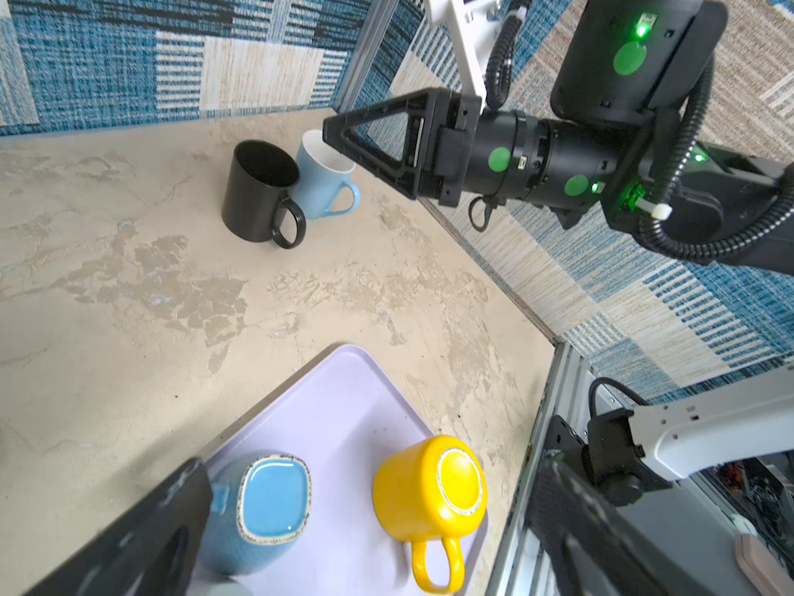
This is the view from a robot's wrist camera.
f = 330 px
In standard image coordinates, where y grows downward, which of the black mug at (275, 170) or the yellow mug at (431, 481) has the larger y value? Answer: the yellow mug
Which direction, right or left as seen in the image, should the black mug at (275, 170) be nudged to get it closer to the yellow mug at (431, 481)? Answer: right
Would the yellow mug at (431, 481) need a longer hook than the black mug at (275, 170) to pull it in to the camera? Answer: no
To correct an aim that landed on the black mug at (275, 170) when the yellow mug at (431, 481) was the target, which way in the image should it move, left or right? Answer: right
